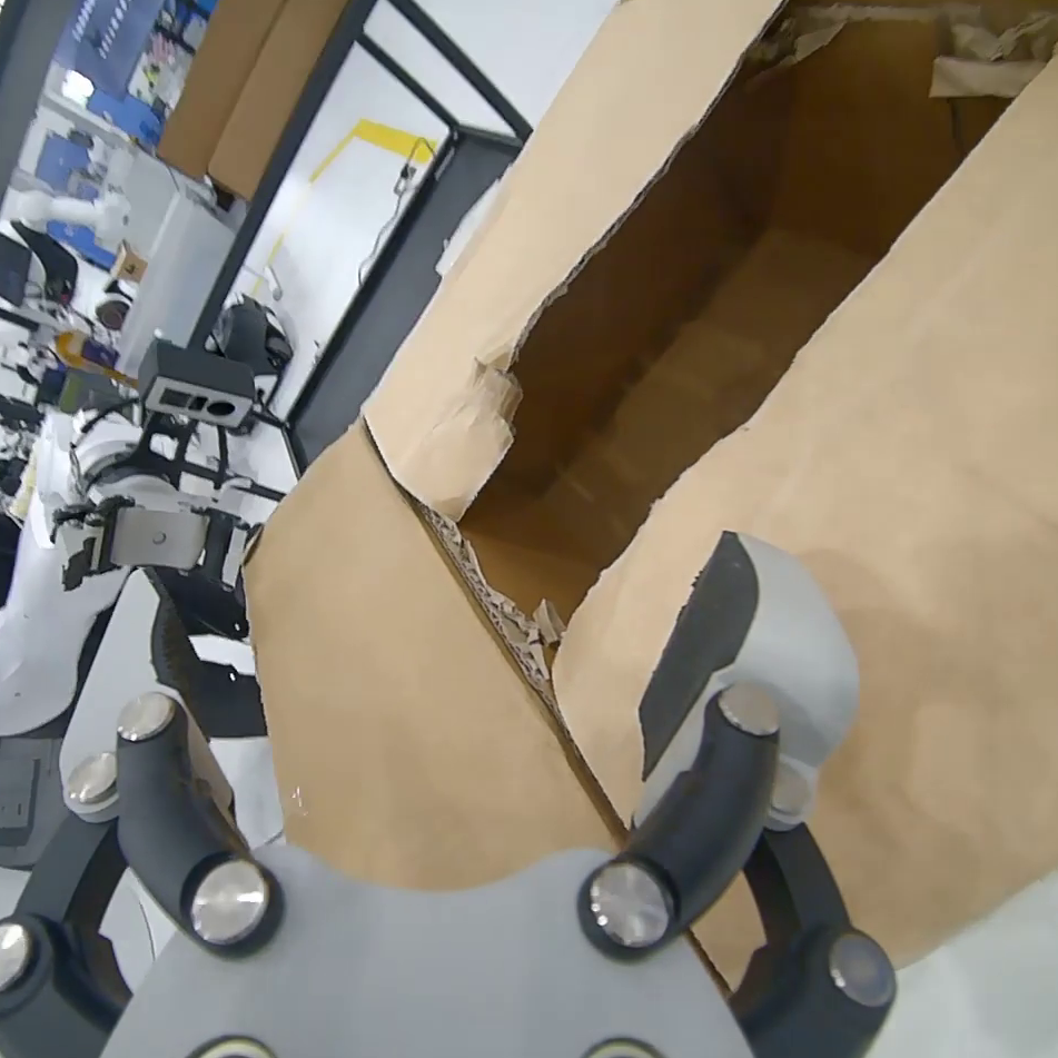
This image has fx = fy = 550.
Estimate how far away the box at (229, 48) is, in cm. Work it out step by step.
True span ≈ 6.8 cm
Edges: (204, 36), (255, 60)
Span in pixels = sqrt((255 - 204)^2 + (60 - 36)^2) = 56 px
Depth = focal length * true span / span in pixels = 550 * 6.8 / 56 = 66.8 cm
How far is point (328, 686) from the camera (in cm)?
23.7
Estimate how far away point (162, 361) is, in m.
0.330
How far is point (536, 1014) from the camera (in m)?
0.054
